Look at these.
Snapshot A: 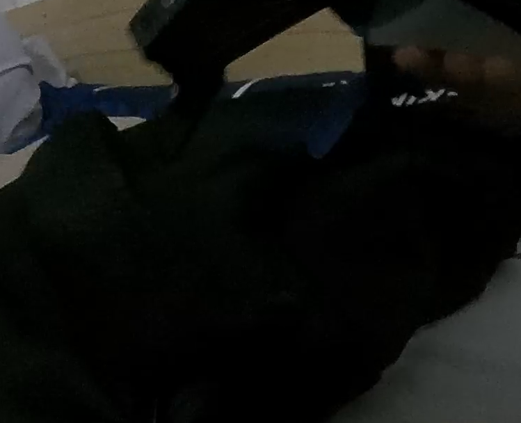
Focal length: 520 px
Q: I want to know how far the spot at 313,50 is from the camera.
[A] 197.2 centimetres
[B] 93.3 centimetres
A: B
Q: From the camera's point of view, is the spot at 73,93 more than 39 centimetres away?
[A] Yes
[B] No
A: A
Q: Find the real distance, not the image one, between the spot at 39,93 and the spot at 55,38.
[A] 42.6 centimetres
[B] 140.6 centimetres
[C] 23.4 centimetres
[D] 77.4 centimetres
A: A
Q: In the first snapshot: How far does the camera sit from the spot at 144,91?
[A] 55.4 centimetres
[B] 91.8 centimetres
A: B
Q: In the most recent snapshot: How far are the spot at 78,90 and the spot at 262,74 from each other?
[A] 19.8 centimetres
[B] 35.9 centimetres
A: B
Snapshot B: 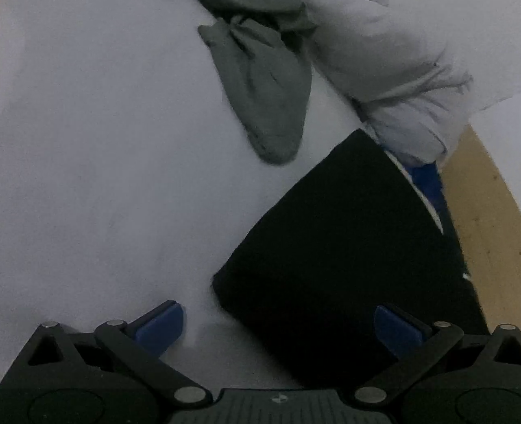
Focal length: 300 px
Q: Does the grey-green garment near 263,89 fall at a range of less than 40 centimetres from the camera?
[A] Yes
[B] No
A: A
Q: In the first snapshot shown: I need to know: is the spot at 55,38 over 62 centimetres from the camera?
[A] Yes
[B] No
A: A
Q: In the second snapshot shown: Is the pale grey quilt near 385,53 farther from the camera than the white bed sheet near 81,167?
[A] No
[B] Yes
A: B
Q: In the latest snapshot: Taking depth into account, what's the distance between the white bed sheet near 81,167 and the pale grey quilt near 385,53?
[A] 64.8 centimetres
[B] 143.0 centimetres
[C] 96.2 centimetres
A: A
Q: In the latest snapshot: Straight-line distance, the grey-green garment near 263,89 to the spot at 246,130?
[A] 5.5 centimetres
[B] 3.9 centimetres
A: A
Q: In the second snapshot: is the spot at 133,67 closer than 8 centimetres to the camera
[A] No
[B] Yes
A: A
